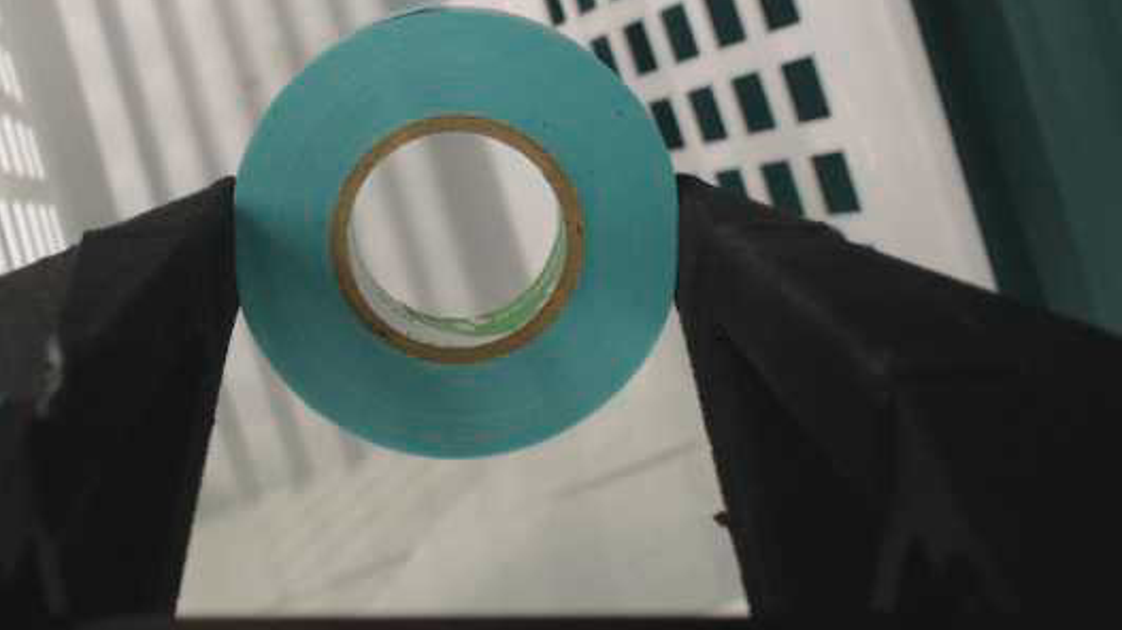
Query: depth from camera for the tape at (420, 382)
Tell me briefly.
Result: The estimated depth of the tape at (420, 382) from the camera is 6.1in.
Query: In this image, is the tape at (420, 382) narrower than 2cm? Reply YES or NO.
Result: NO
